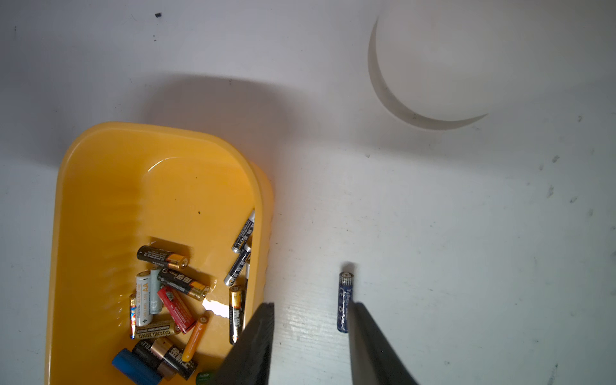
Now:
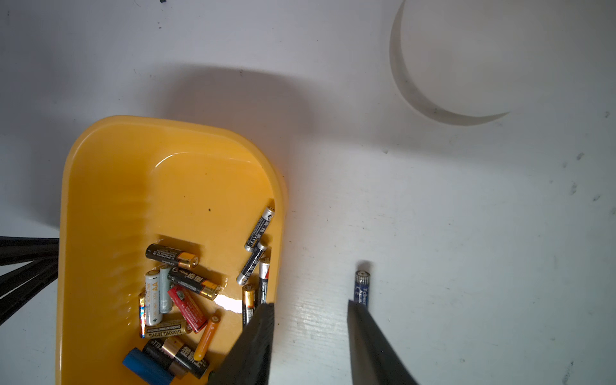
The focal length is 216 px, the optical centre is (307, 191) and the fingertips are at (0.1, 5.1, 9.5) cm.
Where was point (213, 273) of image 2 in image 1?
[201, 275]
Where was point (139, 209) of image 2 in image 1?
[132, 212]
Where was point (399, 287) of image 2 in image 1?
[383, 288]
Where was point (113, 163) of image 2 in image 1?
[106, 167]
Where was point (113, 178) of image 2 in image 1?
[106, 181]
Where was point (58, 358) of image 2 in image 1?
[48, 359]
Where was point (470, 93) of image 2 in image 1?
[443, 99]
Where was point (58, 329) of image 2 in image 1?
[48, 328]
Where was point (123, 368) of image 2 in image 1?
[112, 369]
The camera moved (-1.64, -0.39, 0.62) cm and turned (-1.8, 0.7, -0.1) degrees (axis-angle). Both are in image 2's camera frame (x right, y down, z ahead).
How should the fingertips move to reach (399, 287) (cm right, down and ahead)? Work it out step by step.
Same point in image 1: (383, 288)
Lens distortion: small
Corrected for the turn = (383, 288) rotated by (1.8, -0.7, 0.1) degrees = (379, 280)
Disparity in x = 379 - 399 = -20 px
Pixels from centre = 379 - 307 = 72 px
Depth = (focal length * move right - pixels from centre * move ahead) / disparity = (216 * (-1.64) - 72 * 0.62) / (-20) = (-354.24 - 44.64) / (-20) = -398.88 / (-20) = 19.9 cm
Right of the camera ~ 8.5 cm
Down from the camera ~ 8.3 cm
Offset = (right, down, depth) - fingertips = (8.5, 8.3, 19.9) - (0.1, 5.1, 9.5) = (8.4, 3.2, 10.4) cm
Would closing now pinch that exact spot? no
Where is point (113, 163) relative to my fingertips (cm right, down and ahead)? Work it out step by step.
Same point in image 1: (106, 167)
Lens distortion: small
Corrected for the turn = (106, 167) rotated by (1.8, -0.7, 0.1) degrees = (100, 159)
Disparity in x = 100 - 113 = -13 px
Pixels from centre = 100 - 307 = -207 px
Depth = (focal length * move right - pixels from centre * move ahead) / disparity = (216 * (-1.64) - (-207) * 0.62) / (-13) = (-354.24 - (-128.34)) / (-13) = -225.9 / (-13) = 17.4 cm
Right of the camera ~ -15.7 cm
Down from the camera ~ -2.1 cm
Offset = (right, down, depth) - fingertips = (-15.7, -2.1, 17.4) - (0.1, 5.1, 9.5) = (-15.8, -7.2, 7.9) cm
Would closing now pinch that exact spot? no
